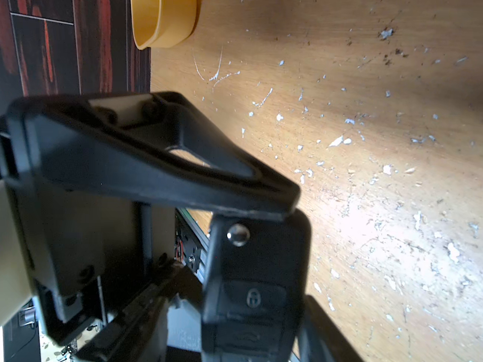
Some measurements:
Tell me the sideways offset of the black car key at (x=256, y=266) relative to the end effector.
right 0.009 m
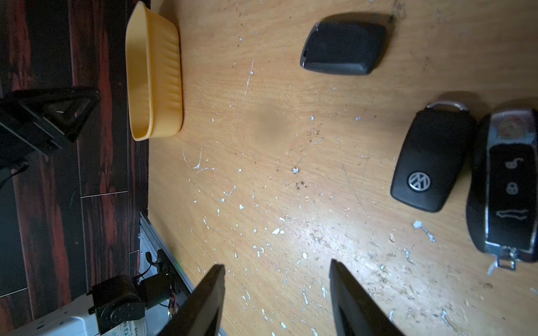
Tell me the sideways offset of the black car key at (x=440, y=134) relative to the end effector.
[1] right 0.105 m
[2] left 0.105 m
1
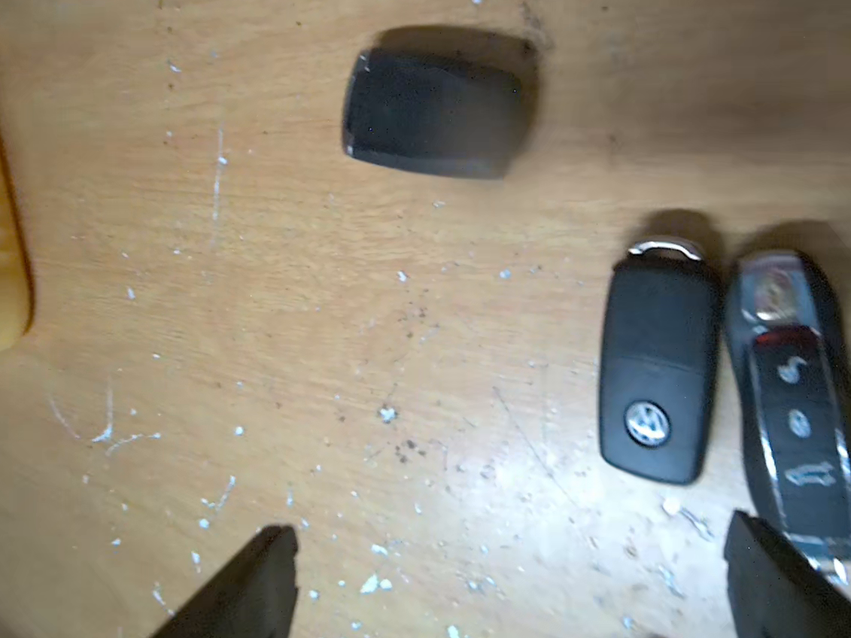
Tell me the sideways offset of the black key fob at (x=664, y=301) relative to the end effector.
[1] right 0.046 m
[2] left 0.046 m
1
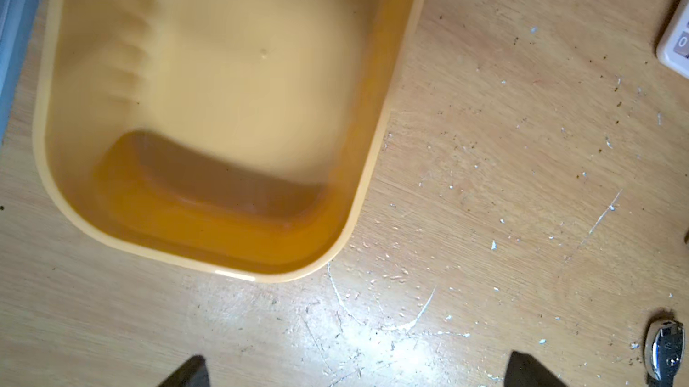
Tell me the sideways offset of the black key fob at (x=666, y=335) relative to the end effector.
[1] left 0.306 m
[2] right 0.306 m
2
